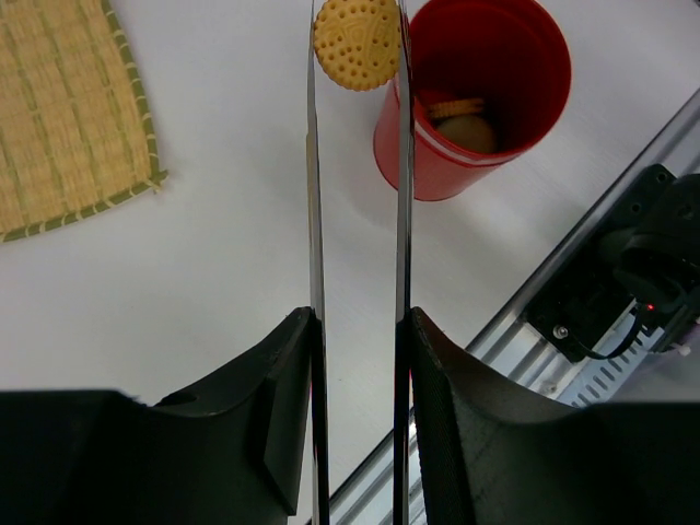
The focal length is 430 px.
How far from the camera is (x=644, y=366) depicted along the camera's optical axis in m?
0.408

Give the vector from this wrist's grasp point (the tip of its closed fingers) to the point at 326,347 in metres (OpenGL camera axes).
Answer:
(-0.028, -0.058, -0.242)

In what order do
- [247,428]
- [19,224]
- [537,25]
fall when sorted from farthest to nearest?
1. [19,224]
2. [537,25]
3. [247,428]

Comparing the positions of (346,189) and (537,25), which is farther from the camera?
(346,189)

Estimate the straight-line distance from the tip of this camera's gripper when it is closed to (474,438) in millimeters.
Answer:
91

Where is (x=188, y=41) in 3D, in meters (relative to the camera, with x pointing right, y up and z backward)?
(-0.154, 0.205, -0.391)

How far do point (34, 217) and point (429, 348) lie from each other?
0.408 m

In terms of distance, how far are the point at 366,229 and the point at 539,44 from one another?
19.7 centimetres

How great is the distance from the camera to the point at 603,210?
16.07 inches

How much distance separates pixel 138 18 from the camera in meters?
0.389

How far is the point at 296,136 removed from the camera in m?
0.394

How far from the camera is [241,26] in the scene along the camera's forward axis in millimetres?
393

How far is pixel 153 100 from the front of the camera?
0.387 m

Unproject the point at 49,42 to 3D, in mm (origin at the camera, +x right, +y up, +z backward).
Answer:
(-274, 198, -379)

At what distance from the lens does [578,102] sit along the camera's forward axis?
1.344 feet

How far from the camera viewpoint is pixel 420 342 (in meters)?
0.114

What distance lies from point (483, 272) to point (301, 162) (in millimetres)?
199

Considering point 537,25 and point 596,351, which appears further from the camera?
point 596,351

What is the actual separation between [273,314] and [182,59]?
9.81 inches

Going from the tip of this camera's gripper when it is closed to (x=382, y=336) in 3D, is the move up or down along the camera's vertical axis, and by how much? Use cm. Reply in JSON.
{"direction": "down", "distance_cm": 4.8}

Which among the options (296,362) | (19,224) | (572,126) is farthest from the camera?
(572,126)

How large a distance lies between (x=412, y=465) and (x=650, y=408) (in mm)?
393

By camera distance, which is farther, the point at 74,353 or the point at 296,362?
the point at 74,353

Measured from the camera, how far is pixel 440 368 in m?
0.092

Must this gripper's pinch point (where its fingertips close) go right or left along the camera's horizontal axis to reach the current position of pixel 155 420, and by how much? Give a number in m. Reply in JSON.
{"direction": "left", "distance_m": 0.021}

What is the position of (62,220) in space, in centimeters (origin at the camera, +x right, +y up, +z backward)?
(-25.7, 3.8, -37.1)
